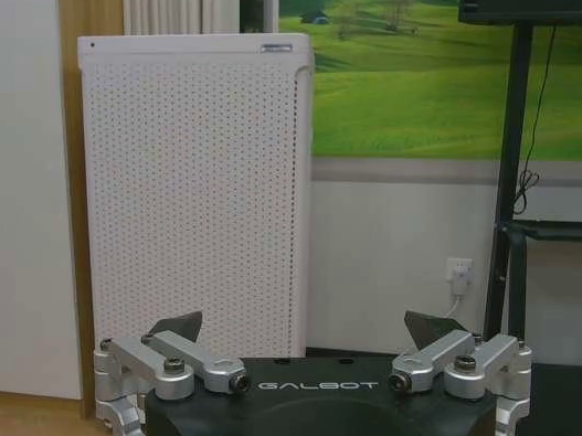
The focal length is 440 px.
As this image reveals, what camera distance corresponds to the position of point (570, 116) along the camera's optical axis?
139.9 centimetres

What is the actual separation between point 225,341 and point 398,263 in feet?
2.378

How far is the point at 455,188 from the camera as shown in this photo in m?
1.481

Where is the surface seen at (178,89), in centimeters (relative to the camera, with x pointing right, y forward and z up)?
(-26.3, 100.7, 29.8)

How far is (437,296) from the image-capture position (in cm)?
154.9

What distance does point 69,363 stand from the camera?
1205 millimetres

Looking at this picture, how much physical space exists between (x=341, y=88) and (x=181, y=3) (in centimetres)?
57.8

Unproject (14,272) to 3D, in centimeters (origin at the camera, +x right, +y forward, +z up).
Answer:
(-76.6, 118.1, -15.0)

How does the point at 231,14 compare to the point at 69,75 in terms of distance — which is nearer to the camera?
the point at 69,75

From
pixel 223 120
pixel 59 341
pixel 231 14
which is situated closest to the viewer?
pixel 223 120

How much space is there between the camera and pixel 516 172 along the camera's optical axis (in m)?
1.321

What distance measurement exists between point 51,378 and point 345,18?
1435mm

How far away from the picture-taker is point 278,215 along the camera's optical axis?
1030 mm

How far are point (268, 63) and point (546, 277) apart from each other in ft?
3.898

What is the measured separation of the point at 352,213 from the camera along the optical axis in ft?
5.056

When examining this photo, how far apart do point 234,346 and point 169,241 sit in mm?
311

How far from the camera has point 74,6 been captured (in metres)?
1.119

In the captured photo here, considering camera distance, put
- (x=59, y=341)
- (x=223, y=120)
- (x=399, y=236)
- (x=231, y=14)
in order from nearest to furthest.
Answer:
(x=223, y=120)
(x=59, y=341)
(x=231, y=14)
(x=399, y=236)

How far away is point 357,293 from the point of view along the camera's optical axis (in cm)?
158.6

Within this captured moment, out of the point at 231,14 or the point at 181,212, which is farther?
the point at 231,14

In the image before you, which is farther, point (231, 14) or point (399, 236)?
point (399, 236)

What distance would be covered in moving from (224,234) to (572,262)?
3.901 feet

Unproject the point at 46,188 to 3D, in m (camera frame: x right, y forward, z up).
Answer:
(-0.644, 1.128, 0.079)
